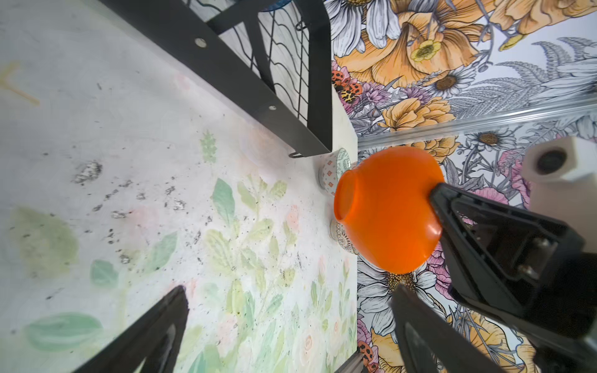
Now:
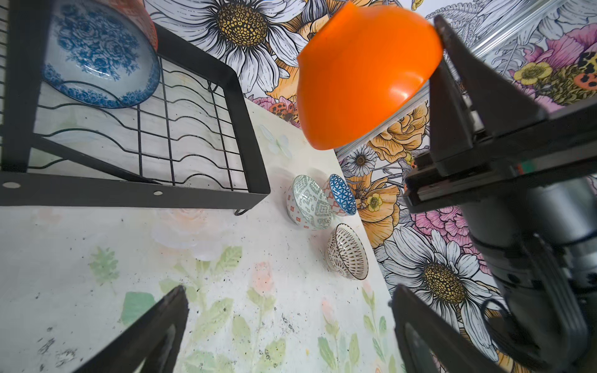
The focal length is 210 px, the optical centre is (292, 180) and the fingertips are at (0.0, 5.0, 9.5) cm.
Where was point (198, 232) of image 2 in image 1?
[265, 155]
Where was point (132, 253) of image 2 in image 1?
[226, 148]
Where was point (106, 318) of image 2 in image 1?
[204, 191]
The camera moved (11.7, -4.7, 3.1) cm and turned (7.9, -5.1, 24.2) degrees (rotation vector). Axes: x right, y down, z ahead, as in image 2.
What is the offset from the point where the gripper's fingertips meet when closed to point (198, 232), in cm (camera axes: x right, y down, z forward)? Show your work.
Match in image 1: (265, 155)
Lens distortion: small
With the camera's turn undone = (265, 155) rotated by (-7.9, 5.1, -24.2) degrees = (282, 193)
Disparity in x = 282 - 198 = 84 px
Pixels from centre = 282 - 292 = -10 px
Depth = (focal length · move right - pixels from centre · move ahead) / disparity = (210 · 11.7 - (-10) · 3.1) / 84 = (2457 - (-31)) / 84 = 2488 / 84 = 29.6 cm
Right of the camera ≈ -13.2 cm
Down from the camera ≈ 6.8 cm
Offset = (right, down, depth) - fingertips = (-13.2, 6.8, 29.6) - (0.0, 5.0, 9.5) = (-13.2, 1.8, 20.1) cm
Would closing now pinch that exact spot? no
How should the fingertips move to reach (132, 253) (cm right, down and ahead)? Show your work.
Match in image 1: (226, 148)
Lens distortion: small
With the camera's turn undone = (226, 148) rotated by (-7.9, 5.1, -24.2) degrees = (245, 202)
Disparity in x = 245 - 132 = 113 px
Pixels from centre = 245 - 292 = -47 px
Depth = (focal length · move right - pixels from centre · move ahead) / disparity = (210 · 11.7 - (-47) · 3.1) / 113 = (2457 - (-145.7)) / 113 = 2602.7 / 113 = 23.0 cm
Right of the camera ≈ -17.5 cm
Down from the camera ≈ 7.5 cm
Offset = (right, down, depth) - fingertips = (-17.5, 7.5, 23.0) - (0.0, 5.0, 9.5) = (-17.5, 2.5, 13.5) cm
Would closing now pinch that exact spot? no
